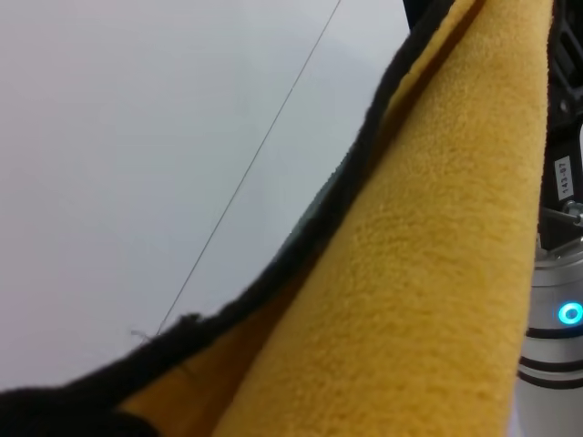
**Question:** what is distance of the spot at [119, 215] to the camera
**Answer:** ~17.3 in

**Question:** Check: the spot at [56, 337] nearer than 10 in to camera?
**Answer:** Nope

**Question:** What distance separates the spot at [73, 269] from the camera?
**Answer:** ~16.3 in

**Question:** Quick check: how far is the spot at [80, 317] from the spot at [73, 269]?
**Answer:** ~1.5 in

**Question:** Could you tell me how far apart the spot at [126, 25] and the spot at [119, 215] really are?
**Answer:** ~5.6 in

**Question:** How far does the spot at [126, 25] lie from the point of view of this shot?
**Answer:** ~16.1 in

**Question:** Range to the spot at [80, 317]?
**Answer:** ~16.8 in

